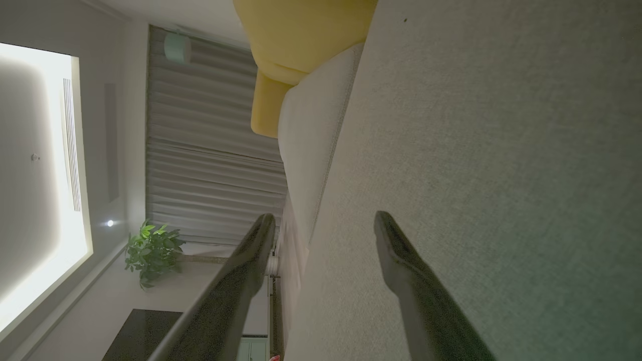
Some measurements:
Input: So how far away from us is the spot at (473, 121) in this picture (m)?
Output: Roughly 0.140 meters.
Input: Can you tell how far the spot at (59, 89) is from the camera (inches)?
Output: Roughly 89.3 inches.
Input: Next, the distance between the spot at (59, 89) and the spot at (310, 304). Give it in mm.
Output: Roughly 3402 millimeters.
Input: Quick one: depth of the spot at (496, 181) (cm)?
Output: Roughly 12.2 centimeters.
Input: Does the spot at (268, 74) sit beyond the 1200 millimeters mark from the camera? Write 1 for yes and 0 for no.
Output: 1
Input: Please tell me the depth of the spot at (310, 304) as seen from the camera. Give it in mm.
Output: Roughly 365 millimeters.
